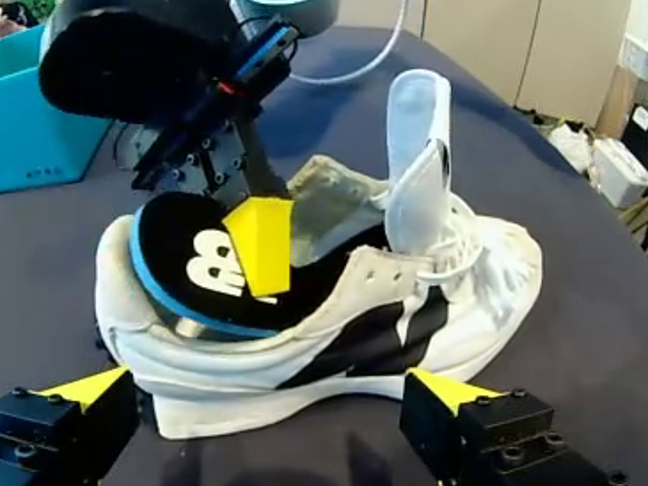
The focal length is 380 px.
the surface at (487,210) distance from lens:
35.5 centimeters
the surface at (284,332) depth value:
15.2 centimeters
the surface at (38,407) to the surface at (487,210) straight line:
38.0 centimeters
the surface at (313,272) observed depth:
16.9 centimeters
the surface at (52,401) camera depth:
5.8 centimeters
